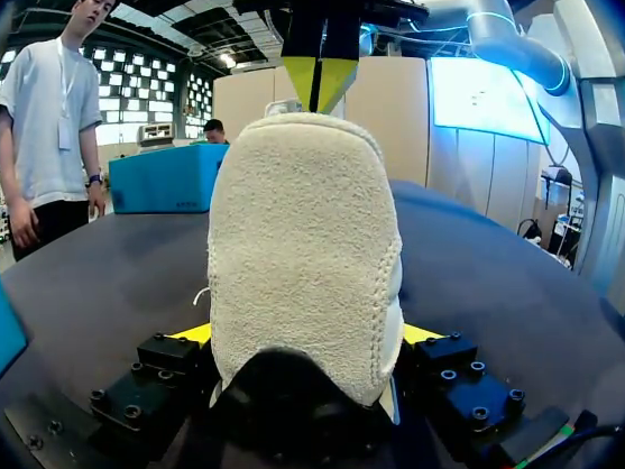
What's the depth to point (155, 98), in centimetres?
465.8 centimetres
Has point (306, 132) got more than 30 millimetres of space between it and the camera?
Yes
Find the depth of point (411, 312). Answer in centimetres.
17.1 centimetres
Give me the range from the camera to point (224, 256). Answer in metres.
0.064 metres
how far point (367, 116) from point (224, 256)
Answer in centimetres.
230.4 centimetres
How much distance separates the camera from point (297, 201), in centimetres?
6.3 centimetres
